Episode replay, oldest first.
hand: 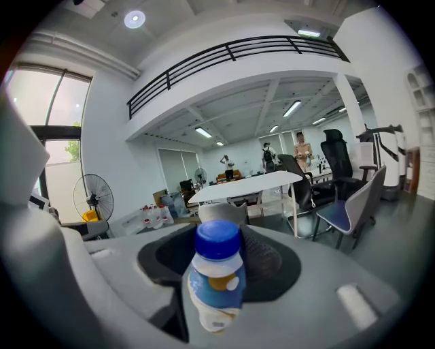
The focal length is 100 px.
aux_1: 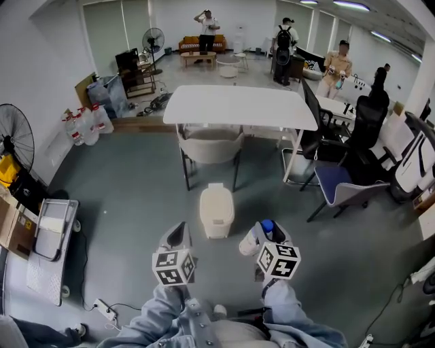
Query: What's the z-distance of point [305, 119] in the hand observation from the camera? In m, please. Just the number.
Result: 4.29
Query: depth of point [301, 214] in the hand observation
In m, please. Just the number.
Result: 1.29
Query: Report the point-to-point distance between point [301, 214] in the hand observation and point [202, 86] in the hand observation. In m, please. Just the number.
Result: 2.73
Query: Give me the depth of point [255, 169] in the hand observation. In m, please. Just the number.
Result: 5.73
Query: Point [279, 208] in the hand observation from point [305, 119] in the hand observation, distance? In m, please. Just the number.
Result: 5.45
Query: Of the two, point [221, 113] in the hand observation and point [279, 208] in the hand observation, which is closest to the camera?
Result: point [279, 208] in the hand observation
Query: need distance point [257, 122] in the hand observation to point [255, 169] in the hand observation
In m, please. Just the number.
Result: 2.55
